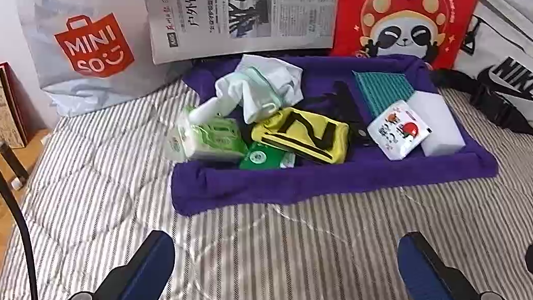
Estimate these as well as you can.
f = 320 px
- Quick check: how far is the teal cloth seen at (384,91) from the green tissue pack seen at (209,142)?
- roughly 26.4 cm
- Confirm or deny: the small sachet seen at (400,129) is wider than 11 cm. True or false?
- false
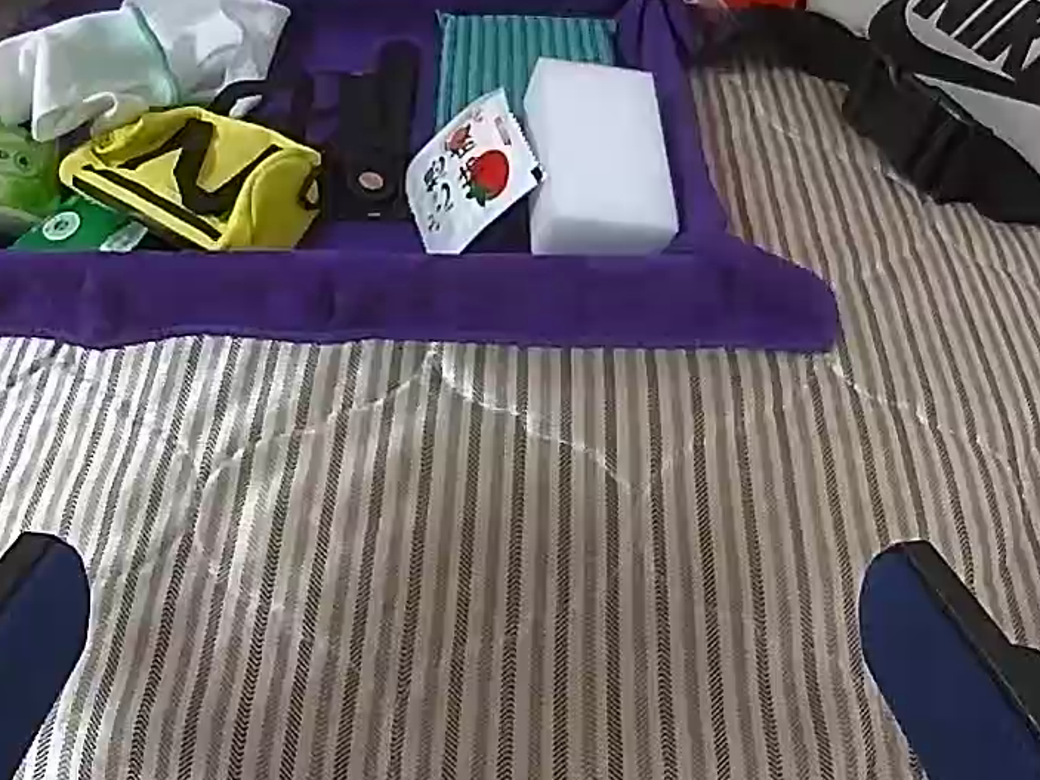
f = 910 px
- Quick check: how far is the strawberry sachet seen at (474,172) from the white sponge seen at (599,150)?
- roughly 5.1 cm
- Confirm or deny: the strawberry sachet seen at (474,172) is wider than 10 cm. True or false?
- false
